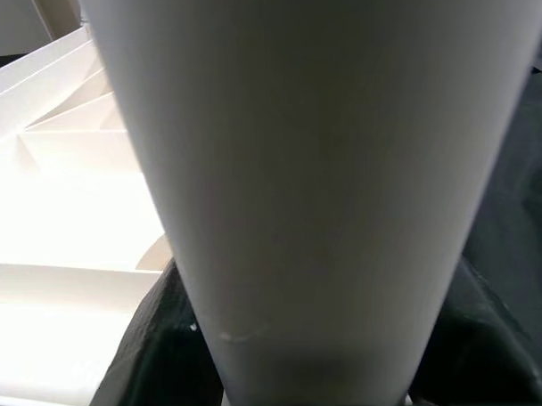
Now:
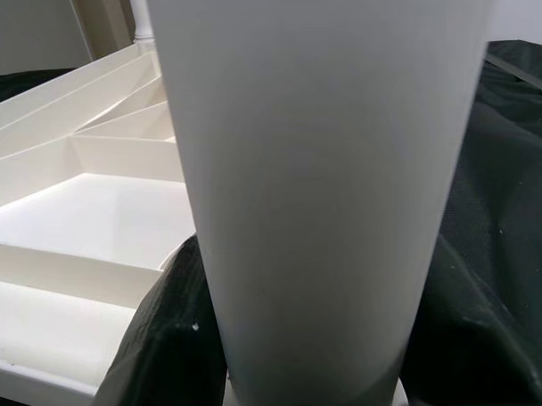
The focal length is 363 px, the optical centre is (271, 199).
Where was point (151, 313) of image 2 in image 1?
on the gripper
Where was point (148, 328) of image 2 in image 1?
on the gripper
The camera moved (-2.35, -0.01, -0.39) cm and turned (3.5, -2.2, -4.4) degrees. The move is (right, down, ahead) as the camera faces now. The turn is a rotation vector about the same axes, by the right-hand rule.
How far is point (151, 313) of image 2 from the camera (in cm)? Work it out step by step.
Match in image 1: it moves with the camera, so can't triangulate
Depth by eye ≈ 5.9 cm
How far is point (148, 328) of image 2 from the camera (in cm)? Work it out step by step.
Match in image 1: it moves with the camera, so can't triangulate
Depth by eye ≈ 5.7 cm
